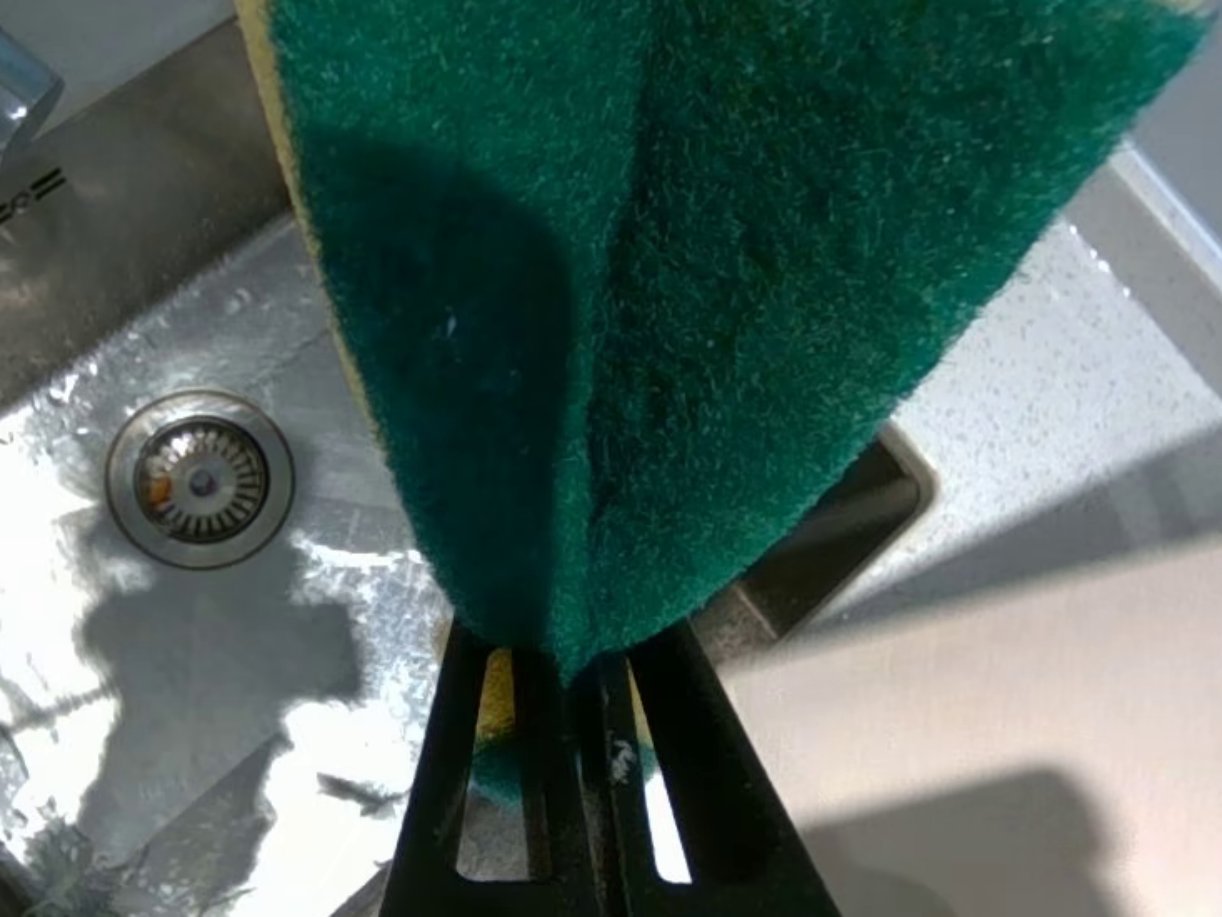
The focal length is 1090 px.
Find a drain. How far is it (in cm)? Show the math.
Pixel: (200, 467)
Edge pixels: (107, 480), (292, 480)
Size in the image = 292 - 107 = 185 px
Real size ≈ 11.8 cm
Depth = focal length * real size / size in the image = 1090 * 11.8 / 185 = 69.5 cm
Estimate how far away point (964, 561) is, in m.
0.528
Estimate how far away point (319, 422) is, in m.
0.728
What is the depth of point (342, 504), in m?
0.722
